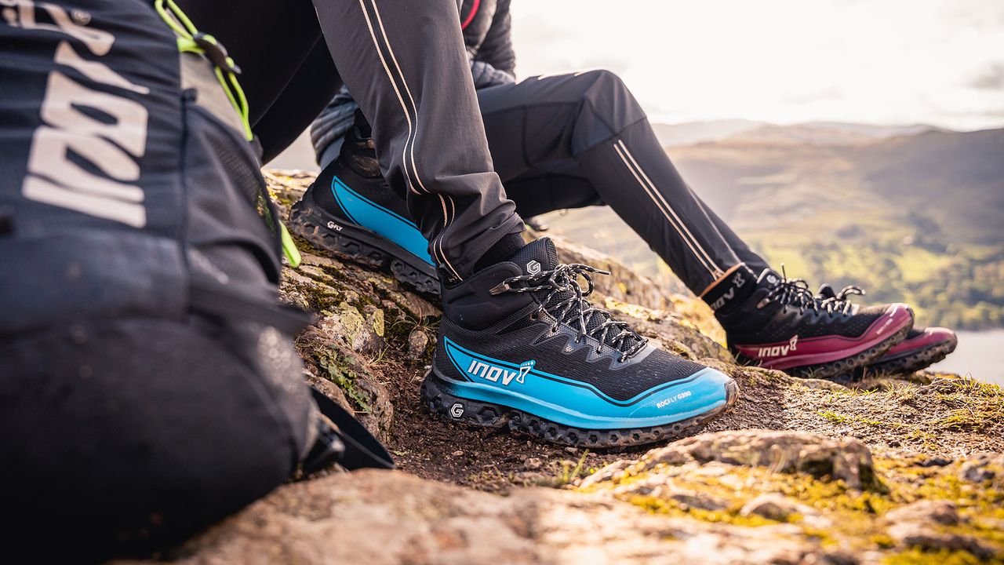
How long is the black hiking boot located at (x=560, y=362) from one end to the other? 28.2 centimetres
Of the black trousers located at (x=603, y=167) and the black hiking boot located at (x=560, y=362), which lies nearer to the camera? The black hiking boot
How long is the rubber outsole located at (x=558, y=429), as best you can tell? 28.7 centimetres
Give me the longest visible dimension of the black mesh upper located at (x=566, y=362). 25.3 centimetres
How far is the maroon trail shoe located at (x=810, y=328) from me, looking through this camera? 93.8 centimetres
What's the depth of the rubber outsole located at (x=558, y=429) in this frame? 67.3 centimetres
